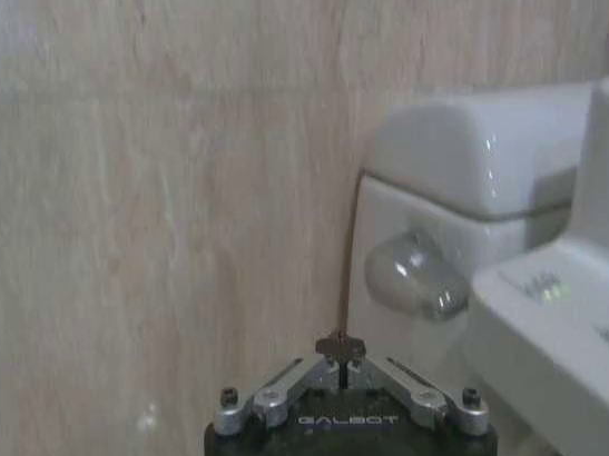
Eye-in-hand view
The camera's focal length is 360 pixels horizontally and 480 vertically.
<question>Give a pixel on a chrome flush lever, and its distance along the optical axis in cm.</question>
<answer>[411, 277], 24.2 cm</answer>
